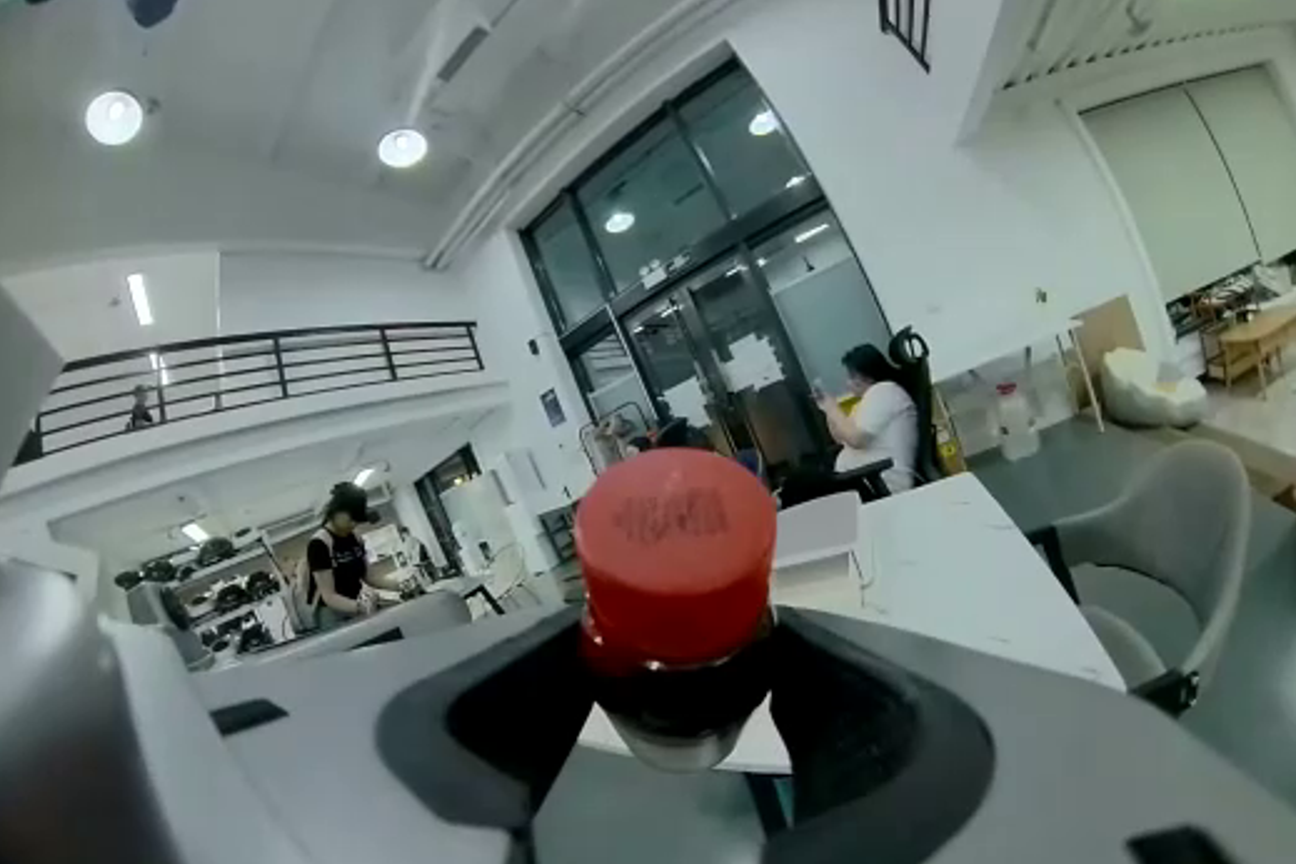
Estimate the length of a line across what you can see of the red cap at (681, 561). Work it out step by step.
Actual span ≈ 5.3 cm
Endpoints: (580, 561), (772, 561)
Span in pixels = 772 − 580 = 192 px
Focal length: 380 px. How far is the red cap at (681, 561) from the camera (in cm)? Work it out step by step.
Distance from the camera = focal length × actual span ÷ span in pixels = 380 × 5.3 ÷ 192 = 10.5 cm
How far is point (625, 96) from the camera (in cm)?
324.1
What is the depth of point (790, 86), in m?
2.683
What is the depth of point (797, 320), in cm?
342.1
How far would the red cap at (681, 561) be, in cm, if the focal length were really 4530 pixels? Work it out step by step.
Distance from the camera = focal length × actual span ÷ span in pixels = 4530 × 5.3 ÷ 192 = 125.0 cm
